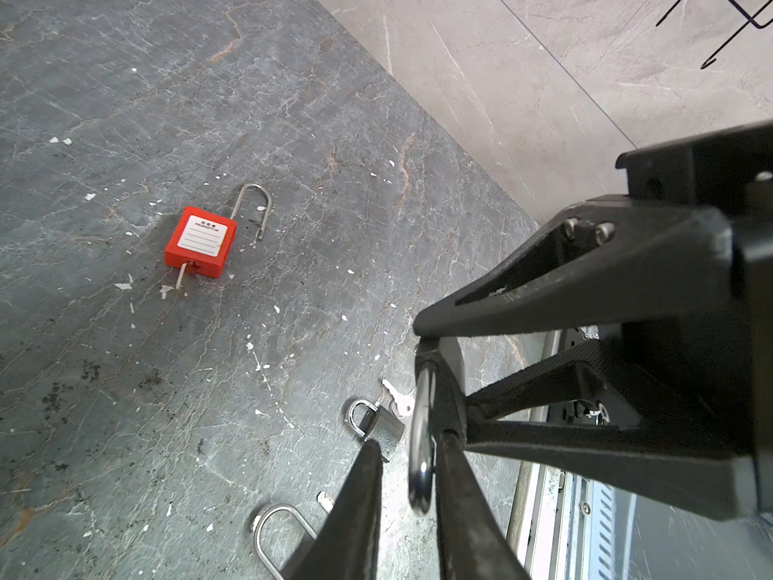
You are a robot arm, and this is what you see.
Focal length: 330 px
- Which direction should the red padlock at (x=203, y=238) be nudged, left or right, to bring it sideways toward the small black padlock at (x=383, y=427) in the picture?
- Right.
- After a left-right flip of the image, is the red padlock at (x=203, y=238) to the left or right of the small black padlock at (x=383, y=427)?
- Right.
- Treated as a south-up map, would the red padlock at (x=203, y=238) lie to the south of the small black padlock at (x=383, y=427)?
- Yes.
- Which of the red padlock at (x=203, y=238) or the small black padlock at (x=383, y=427) leaves more empty space between itself and the top of the image?
- The small black padlock.
